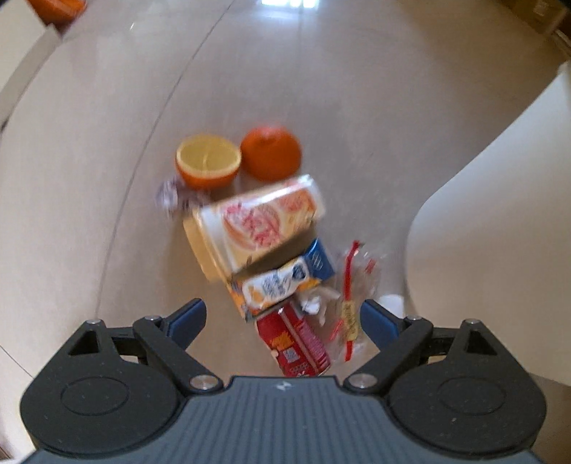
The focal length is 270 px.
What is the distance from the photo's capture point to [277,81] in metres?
0.36

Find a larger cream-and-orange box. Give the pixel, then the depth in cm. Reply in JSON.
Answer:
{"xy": [258, 227], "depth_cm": 25.1}

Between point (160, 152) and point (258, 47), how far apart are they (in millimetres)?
244

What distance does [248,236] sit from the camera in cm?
24.8

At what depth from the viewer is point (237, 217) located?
0.25 meters

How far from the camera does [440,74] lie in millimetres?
361

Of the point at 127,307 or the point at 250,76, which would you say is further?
the point at 250,76

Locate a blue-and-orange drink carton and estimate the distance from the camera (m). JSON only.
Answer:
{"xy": [282, 281], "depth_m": 0.261}

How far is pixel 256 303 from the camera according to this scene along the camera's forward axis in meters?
0.26

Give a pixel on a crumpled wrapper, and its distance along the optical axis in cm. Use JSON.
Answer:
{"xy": [169, 193], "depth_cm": 29.3}

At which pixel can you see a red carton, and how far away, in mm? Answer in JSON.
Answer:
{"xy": [297, 343], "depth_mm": 258}

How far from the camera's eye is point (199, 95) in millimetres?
347

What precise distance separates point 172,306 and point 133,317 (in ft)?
0.19

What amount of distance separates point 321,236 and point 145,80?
0.38 m

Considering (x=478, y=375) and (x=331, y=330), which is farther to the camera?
(x=331, y=330)

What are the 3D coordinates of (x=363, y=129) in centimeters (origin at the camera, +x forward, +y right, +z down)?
(34.6, 10.9, -14.5)

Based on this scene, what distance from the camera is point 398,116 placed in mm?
348

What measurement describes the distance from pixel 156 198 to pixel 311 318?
238 mm

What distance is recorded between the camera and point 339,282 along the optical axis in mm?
292

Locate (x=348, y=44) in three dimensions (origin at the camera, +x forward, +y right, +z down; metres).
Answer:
(0.377, 0.109, -0.328)
